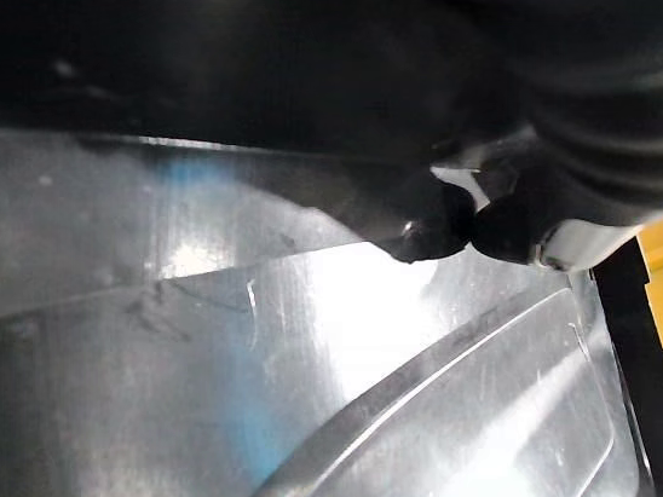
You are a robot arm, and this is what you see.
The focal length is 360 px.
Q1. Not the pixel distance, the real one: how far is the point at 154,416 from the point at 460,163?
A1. 112 millimeters

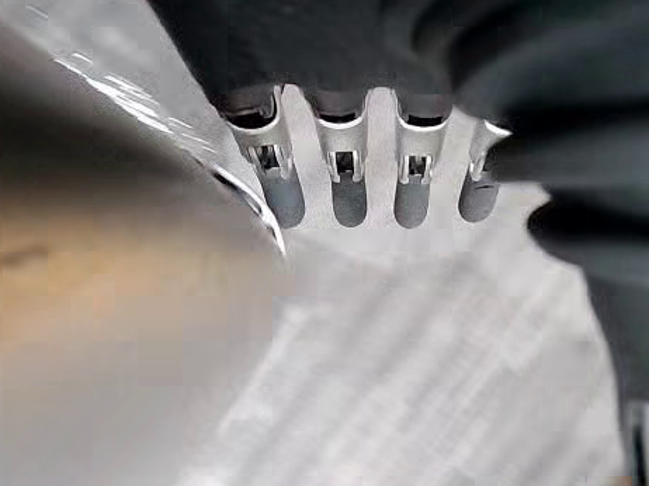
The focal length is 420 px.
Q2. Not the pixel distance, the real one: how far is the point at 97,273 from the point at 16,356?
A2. 27 millimeters

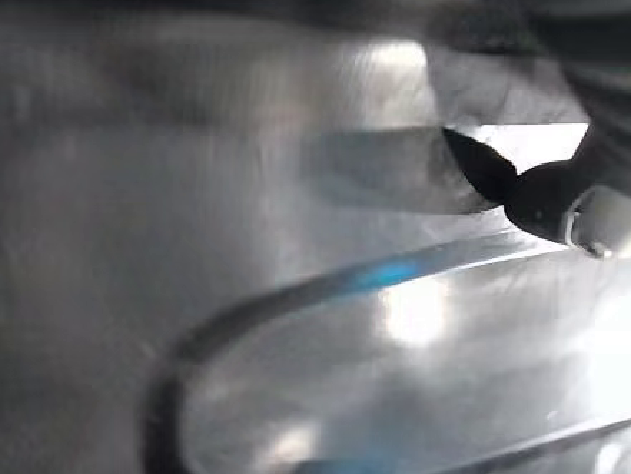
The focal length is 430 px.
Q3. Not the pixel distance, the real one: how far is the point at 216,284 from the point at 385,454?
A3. 86 millimeters

